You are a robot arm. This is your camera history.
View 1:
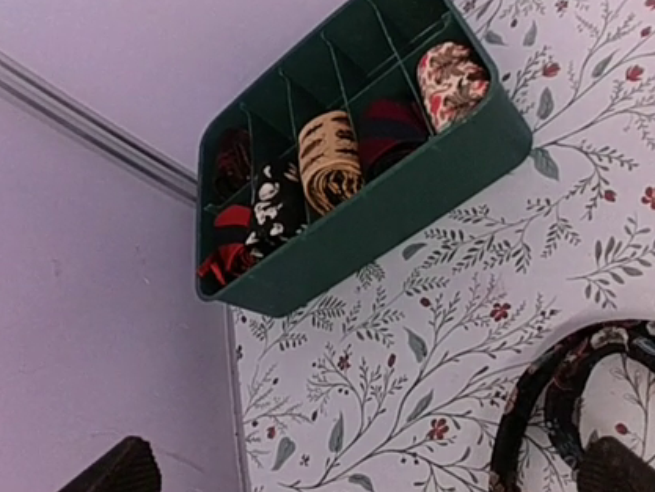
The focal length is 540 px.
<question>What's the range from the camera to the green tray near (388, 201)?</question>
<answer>The photo places the green tray near (388, 201) at a depth of 37.8 centimeters.</answer>
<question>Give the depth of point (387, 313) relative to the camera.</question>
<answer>The camera sees point (387, 313) at a depth of 41.6 centimeters.</answer>
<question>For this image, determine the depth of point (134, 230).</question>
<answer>The z-distance from the camera to point (134, 230) is 59.4 centimeters.</answer>
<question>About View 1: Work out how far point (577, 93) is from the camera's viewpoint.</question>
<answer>The distance between the camera and point (577, 93) comes out to 36.4 centimeters.</answer>
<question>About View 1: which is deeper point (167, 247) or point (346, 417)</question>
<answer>As for point (167, 247) and point (346, 417), the farther away is point (167, 247).</answer>
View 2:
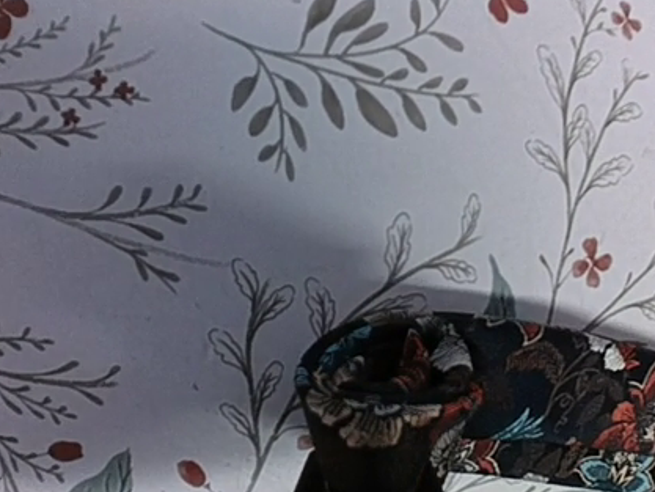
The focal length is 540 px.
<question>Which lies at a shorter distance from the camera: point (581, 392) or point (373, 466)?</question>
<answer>For point (581, 392) versus point (373, 466), closer to the camera is point (373, 466).</answer>
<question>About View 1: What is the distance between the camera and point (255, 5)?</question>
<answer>From where the picture was taken, point (255, 5) is about 52.5 centimeters away.</answer>
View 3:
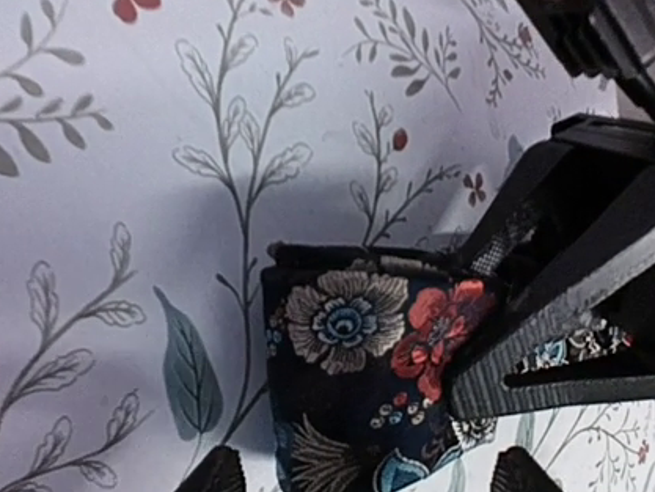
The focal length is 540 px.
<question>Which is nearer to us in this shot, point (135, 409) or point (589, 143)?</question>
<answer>Comparing point (135, 409) with point (589, 143), the nearer to the camera is point (135, 409).</answer>
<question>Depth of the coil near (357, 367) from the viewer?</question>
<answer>The scene depth at the coil near (357, 367) is 10.8 centimeters.</answer>
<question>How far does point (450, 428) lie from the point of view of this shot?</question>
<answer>The distance between the camera and point (450, 428) comes out to 12.1 centimeters.</answer>
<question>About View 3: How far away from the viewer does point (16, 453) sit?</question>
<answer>Point (16, 453) is at a depth of 9.3 centimeters.</answer>
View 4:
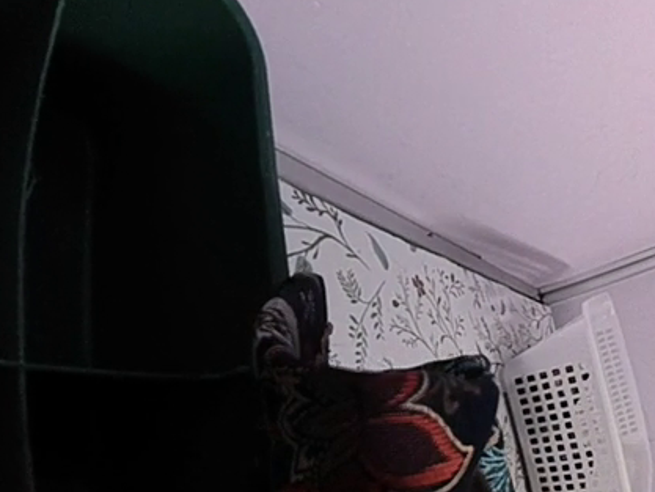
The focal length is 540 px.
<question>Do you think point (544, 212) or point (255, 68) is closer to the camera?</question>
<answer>Between point (544, 212) and point (255, 68), the lens is nearest to point (255, 68).</answer>
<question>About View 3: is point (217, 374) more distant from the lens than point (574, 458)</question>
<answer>No.</answer>
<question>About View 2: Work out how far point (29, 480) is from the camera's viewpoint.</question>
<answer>The distance between the camera and point (29, 480) comes out to 11.1 centimeters.</answer>
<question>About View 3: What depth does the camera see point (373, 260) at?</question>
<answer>The range from the camera to point (373, 260) is 11.0 centimeters.</answer>
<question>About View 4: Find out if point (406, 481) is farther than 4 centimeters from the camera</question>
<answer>Yes.</answer>
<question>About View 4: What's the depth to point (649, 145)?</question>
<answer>The camera sees point (649, 145) at a depth of 39.8 centimeters.</answer>
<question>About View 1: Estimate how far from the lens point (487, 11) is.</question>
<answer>Looking through the camera, point (487, 11) is about 46.7 centimeters away.</answer>
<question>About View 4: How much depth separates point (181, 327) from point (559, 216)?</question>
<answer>The extra depth of point (559, 216) over point (181, 327) is 37.4 centimeters.</answer>
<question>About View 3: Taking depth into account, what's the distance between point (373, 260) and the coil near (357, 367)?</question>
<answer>distance from point (373, 260) to the coil near (357, 367) is roughly 2.2 centimeters</answer>
